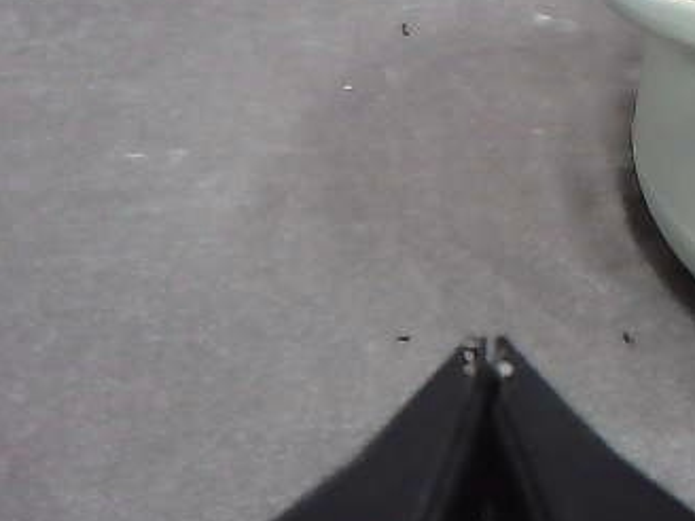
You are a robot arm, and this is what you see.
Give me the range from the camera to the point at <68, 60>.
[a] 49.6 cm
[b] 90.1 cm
a

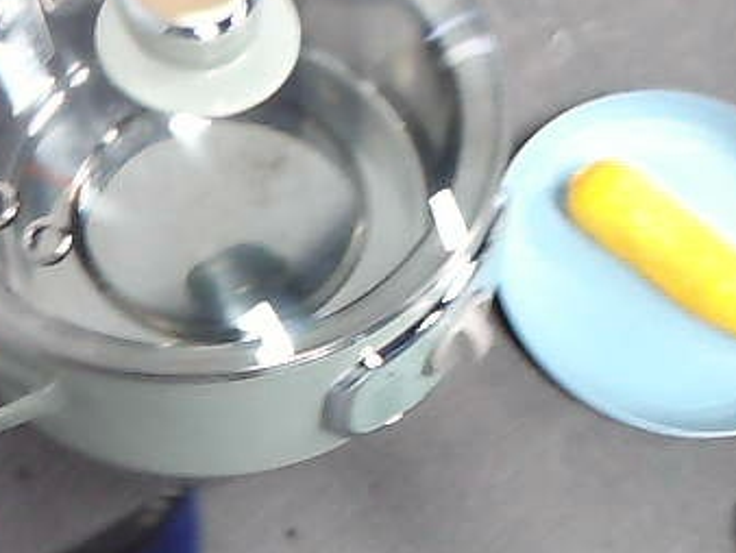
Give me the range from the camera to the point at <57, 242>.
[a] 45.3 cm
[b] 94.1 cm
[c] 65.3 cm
a

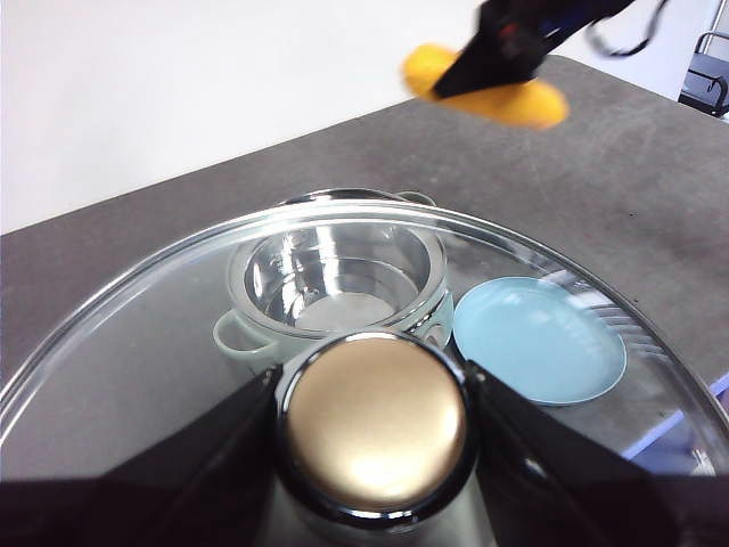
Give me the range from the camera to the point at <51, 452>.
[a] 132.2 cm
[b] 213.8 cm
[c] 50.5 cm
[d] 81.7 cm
c

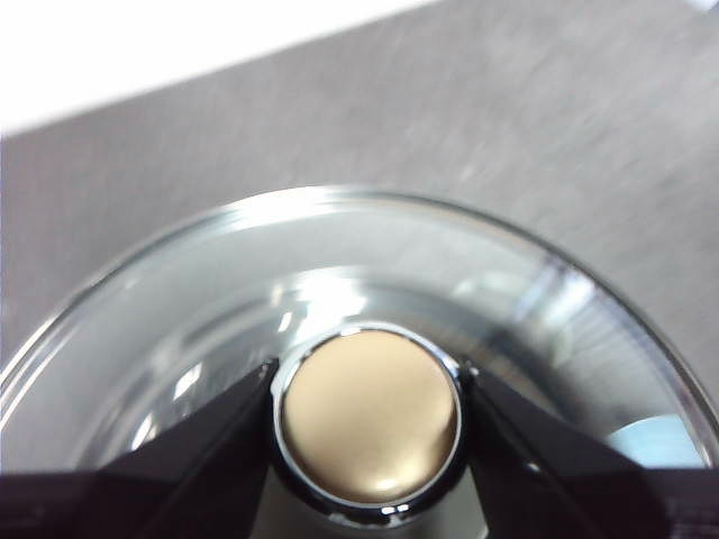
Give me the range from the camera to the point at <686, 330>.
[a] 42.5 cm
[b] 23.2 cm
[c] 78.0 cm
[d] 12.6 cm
a

